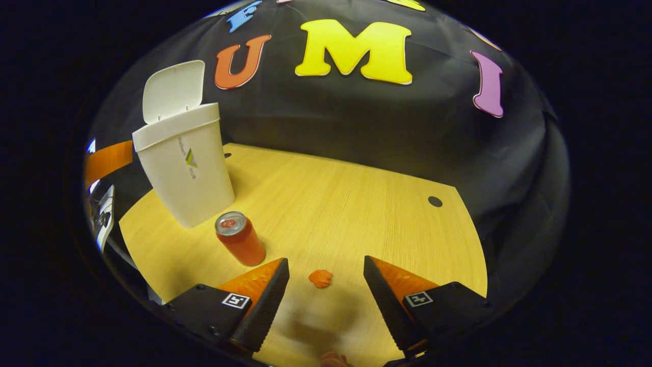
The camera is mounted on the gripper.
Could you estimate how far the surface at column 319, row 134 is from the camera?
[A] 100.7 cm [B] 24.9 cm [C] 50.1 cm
C
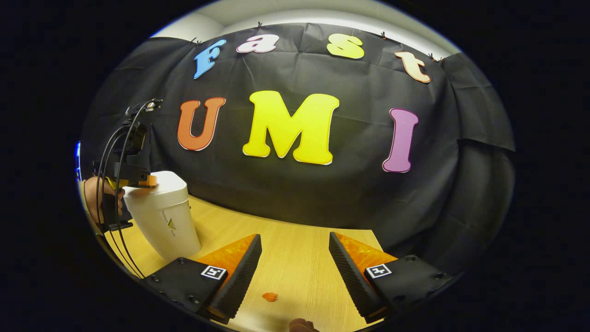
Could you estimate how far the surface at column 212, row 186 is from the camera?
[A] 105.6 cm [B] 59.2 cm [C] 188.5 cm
B
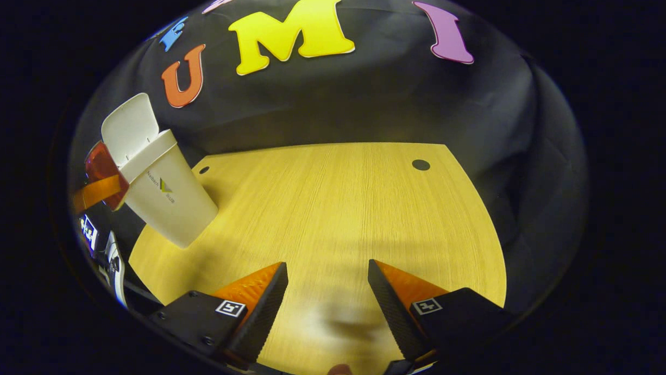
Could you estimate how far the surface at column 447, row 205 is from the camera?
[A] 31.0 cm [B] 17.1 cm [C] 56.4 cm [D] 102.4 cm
A
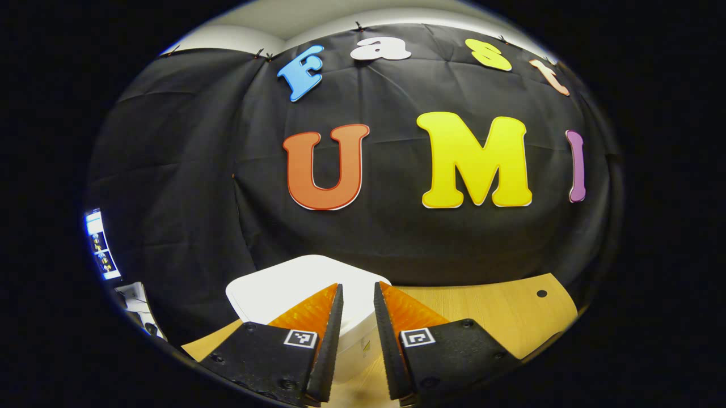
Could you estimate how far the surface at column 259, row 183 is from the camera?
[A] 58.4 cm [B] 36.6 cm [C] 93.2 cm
A
